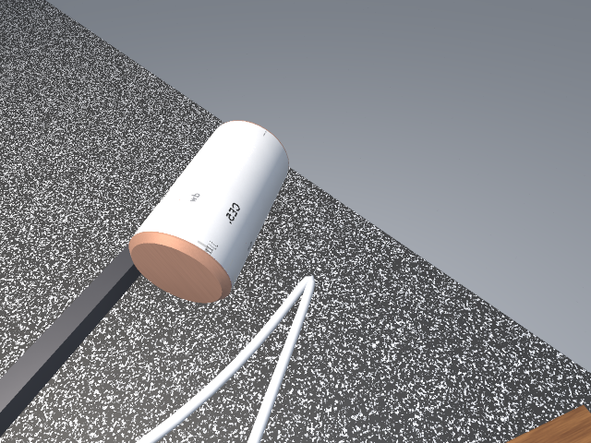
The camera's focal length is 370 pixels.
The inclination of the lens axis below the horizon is 48°.
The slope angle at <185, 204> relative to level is 1°.
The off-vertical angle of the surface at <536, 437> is 90°.
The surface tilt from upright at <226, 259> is 23°.
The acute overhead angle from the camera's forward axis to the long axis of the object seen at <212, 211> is 18°.
